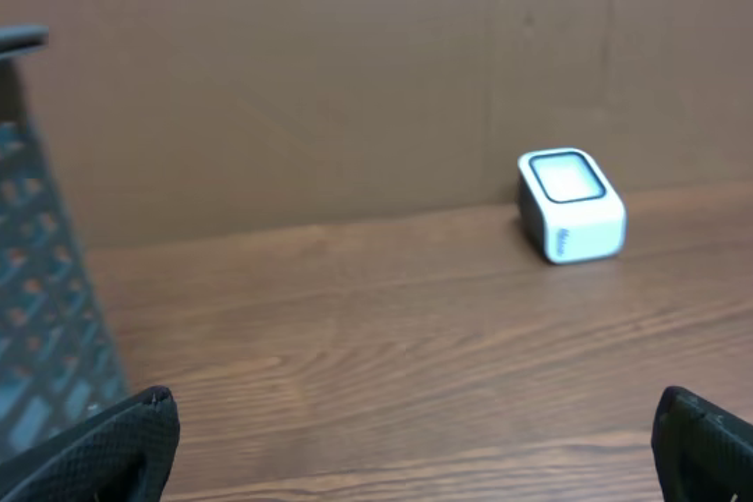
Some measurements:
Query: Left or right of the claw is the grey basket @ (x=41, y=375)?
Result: Left.
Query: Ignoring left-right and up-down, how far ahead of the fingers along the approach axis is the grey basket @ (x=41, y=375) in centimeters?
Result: Approximately 10.4 centimetres.
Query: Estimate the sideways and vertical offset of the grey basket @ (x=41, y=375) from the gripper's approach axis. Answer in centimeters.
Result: Left 18.4 centimetres, down 8.3 centimetres.
